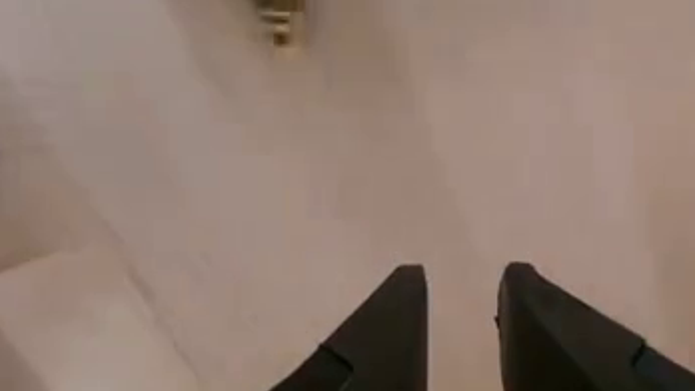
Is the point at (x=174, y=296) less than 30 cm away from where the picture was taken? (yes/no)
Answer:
yes
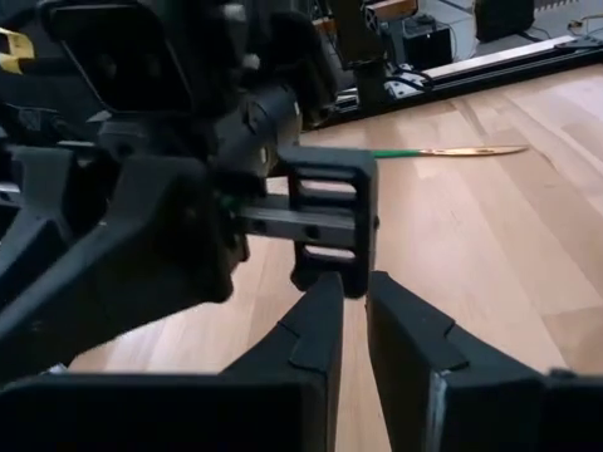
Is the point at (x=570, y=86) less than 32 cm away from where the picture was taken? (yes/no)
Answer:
no
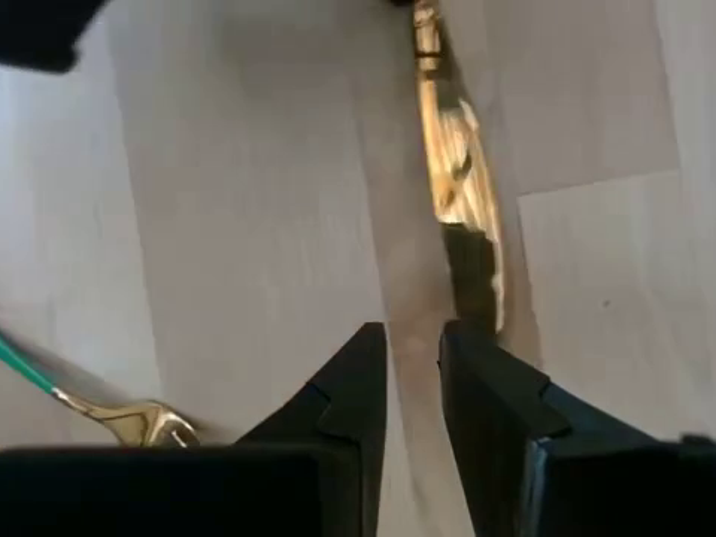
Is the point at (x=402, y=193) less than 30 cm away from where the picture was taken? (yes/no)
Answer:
yes
